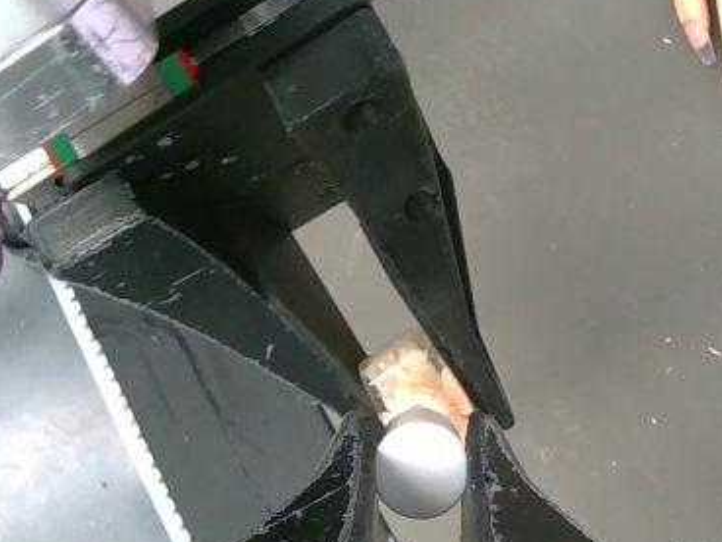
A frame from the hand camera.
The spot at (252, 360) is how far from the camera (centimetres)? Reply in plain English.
The spot at (252, 360) sits about 17.8 cm away.
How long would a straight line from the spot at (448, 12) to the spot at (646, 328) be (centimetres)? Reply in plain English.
Best guess: 22.8 cm.
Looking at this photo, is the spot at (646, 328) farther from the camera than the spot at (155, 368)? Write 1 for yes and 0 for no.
0
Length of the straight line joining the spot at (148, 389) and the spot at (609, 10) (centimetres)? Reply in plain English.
It comes to 36.9 cm.
